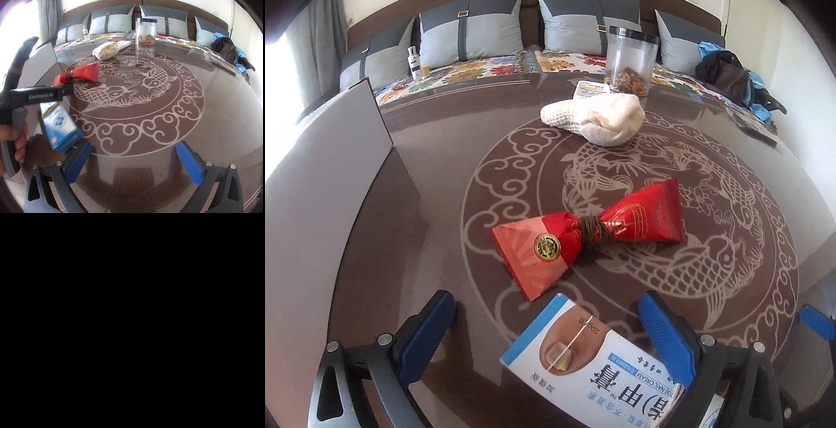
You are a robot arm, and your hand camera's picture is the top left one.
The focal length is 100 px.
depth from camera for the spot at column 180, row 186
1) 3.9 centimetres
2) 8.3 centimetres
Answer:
2) 8.3 centimetres
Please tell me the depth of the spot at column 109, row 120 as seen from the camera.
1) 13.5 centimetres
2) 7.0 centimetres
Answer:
1) 13.5 centimetres
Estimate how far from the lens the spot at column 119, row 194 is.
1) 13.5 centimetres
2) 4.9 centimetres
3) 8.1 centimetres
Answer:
3) 8.1 centimetres
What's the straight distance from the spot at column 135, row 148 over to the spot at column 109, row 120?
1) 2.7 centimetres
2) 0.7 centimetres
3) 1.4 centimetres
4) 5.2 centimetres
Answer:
4) 5.2 centimetres
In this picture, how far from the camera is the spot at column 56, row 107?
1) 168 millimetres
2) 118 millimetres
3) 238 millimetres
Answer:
2) 118 millimetres
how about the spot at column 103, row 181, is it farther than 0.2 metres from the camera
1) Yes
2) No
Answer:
2) No
